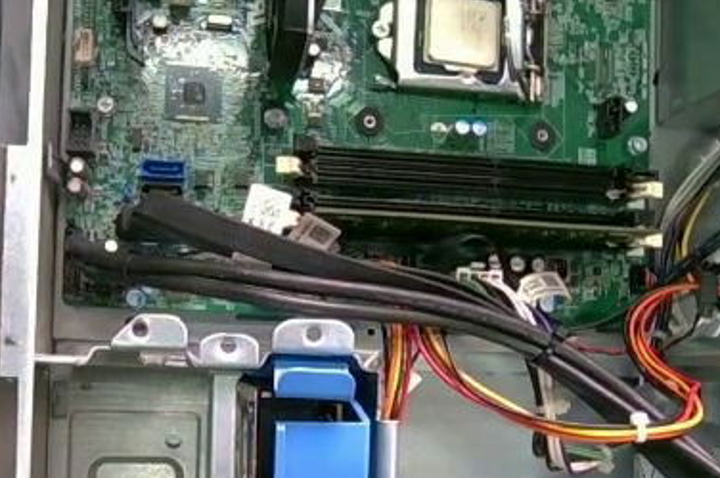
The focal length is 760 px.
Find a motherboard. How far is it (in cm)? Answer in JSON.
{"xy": [393, 69], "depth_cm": 30.9}
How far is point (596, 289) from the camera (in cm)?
32.4
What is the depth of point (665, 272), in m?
0.313
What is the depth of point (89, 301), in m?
0.291
